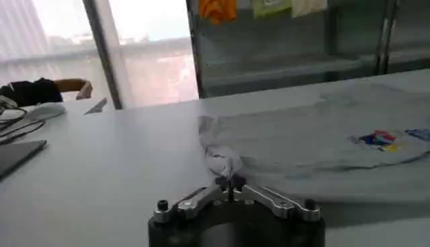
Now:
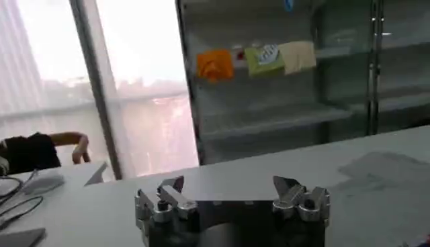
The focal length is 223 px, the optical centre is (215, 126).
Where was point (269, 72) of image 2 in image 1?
[276, 15]
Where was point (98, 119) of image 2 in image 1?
[101, 66]
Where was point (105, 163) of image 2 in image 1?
[105, 98]
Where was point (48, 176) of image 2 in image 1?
[51, 106]
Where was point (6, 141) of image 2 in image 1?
[12, 84]
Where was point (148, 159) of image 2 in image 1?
hidden
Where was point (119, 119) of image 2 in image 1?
[122, 66]
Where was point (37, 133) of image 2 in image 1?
[42, 78]
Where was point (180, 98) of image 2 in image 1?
[183, 46]
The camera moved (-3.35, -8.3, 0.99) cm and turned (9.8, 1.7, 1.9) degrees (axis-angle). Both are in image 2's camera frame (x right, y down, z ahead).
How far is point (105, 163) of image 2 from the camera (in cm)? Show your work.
Same point in image 1: (105, 98)
Lens distortion: small
Without the rotation = (105, 98) rotated by (-9.8, -1.7, -1.9) degrees = (97, 140)
Parallax in y = 140 − 163 = -23 px
Pixels from centre = 140 − 126 = 14 px
Depth = (focal length × move down − pixels from centre × move ahead) / parallax = (223 × (-8.3) − 14 × 0.99) / (-23) = (-1850.9 − 13.86) / (-23) = -1864.76 / (-23) = 81.1 cm
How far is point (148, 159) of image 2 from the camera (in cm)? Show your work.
Same point in image 1: hidden, so can't triangulate
Estimated depth ≈ 183.6 cm
